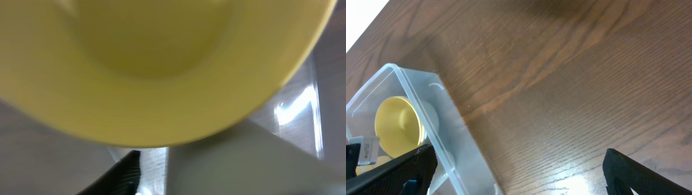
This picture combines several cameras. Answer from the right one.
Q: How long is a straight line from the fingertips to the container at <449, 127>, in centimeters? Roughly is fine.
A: ~31 centimeters.
